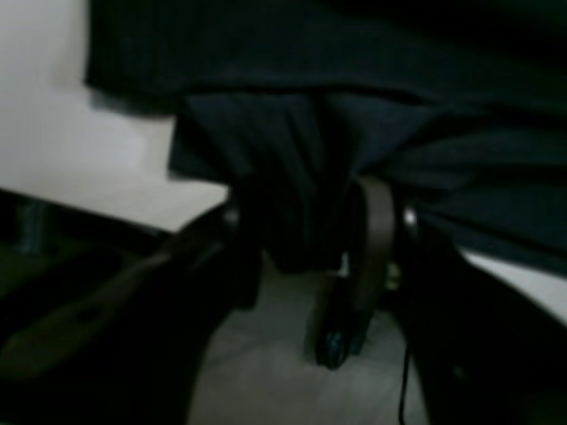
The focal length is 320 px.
1. Guess how far the t-shirt at (x=291, y=194) is from the lens.
A) 106 millimeters B) 163 millimeters
A
2. Guess how far the point at (x=31, y=154) is from the lens.
A) 37 millimeters B) 65 millimeters C) 114 millimeters
C
3. Guess how far the point at (x=29, y=103) is from the lens.
A) 325 millimeters B) 190 millimeters C) 111 millimeters D) 65 millimeters
C
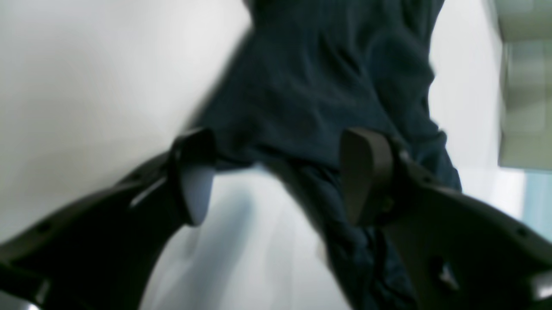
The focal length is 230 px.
4. Guess how far the pale box at (x=524, y=85) is from the lens.
A) 1277 millimeters B) 361 millimeters C) 192 millimeters D) 679 millimeters
D
5. Guess how far the point at (x=111, y=104) is from the lens.
A) 36 millimeters B) 162 millimeters C) 98 millimeters D) 59 millimeters
C
6. Guess how far the point at (x=528, y=217) is from the lens.
A) 480 millimeters B) 691 millimeters C) 996 millimeters D) 1436 millimeters
C
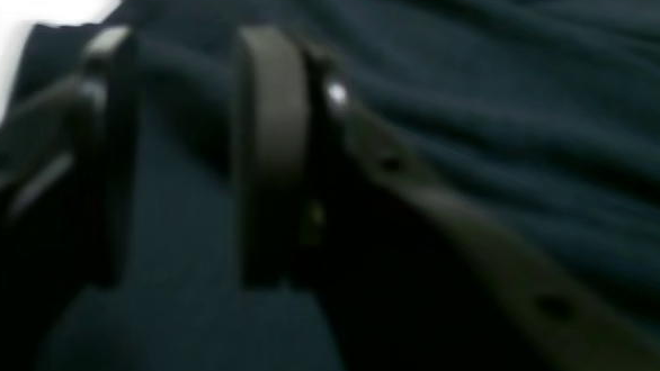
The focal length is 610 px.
7. Guess how far the t-shirt at (x=532, y=90) is from the lens.
A) 1119 millimeters B) 261 millimeters C) 541 millimeters D) 2314 millimeters
B
8. Guess how far the point at (x=290, y=328) is from the lens.
A) 201 millimeters B) 432 millimeters
A
9. Guess how far the point at (x=576, y=216) is from the lens.
A) 1523 millimeters B) 231 millimeters C) 812 millimeters D) 433 millimeters
B
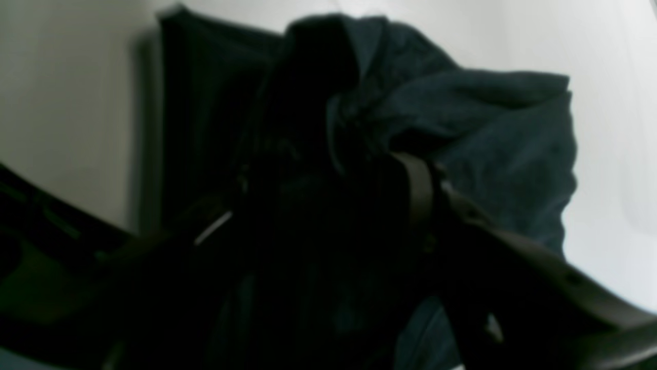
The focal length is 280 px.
10. Guess how far the point at (x=58, y=52) is from the lens.
A) 51 millimeters B) 26 millimeters C) 14 millimeters D) 99 millimeters
D
11. Guess how far the point at (x=501, y=48) is from the lens.
A) 425 millimeters B) 199 millimeters
B
12. Guess how far the point at (x=498, y=24) is from the lens.
A) 198 millimeters B) 108 millimeters
A
